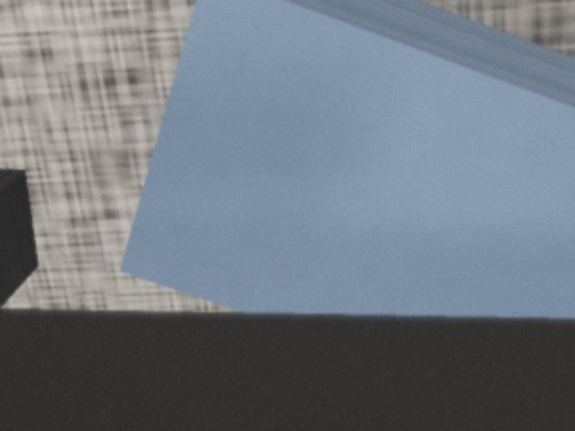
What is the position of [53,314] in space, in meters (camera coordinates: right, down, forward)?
(-0.020, 0.008, 0.075)

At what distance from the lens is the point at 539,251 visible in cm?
14.2

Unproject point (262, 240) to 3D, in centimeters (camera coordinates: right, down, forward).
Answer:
(-0.4, 0.4, 15.0)

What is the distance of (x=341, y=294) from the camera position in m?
0.152

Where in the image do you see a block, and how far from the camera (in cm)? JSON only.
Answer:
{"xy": [413, 161], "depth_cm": 13.9}

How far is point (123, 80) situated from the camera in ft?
0.654

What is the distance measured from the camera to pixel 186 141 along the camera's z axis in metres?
0.145

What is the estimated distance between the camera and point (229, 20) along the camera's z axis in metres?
0.135

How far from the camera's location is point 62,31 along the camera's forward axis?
0.647 ft

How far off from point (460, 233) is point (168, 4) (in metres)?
0.091

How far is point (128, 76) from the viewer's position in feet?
0.652

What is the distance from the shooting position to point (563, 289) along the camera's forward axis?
0.472ft
